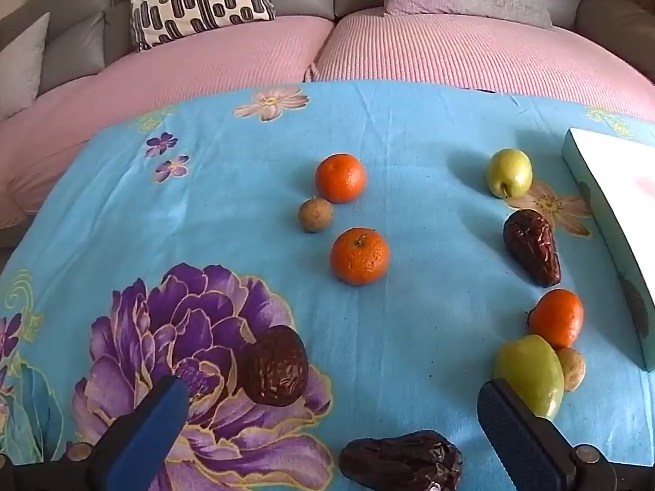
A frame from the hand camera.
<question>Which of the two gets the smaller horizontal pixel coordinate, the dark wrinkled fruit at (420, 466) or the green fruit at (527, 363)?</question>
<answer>the dark wrinkled fruit</answer>
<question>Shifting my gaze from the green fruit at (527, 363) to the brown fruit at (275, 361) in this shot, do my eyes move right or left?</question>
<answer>left</answer>
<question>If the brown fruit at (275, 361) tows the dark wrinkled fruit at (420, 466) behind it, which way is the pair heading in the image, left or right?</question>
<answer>left</answer>
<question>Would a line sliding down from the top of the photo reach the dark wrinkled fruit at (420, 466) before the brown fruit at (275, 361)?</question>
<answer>no</answer>
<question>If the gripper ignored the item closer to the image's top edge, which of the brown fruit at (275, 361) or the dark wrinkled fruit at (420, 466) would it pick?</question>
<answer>the dark wrinkled fruit</answer>
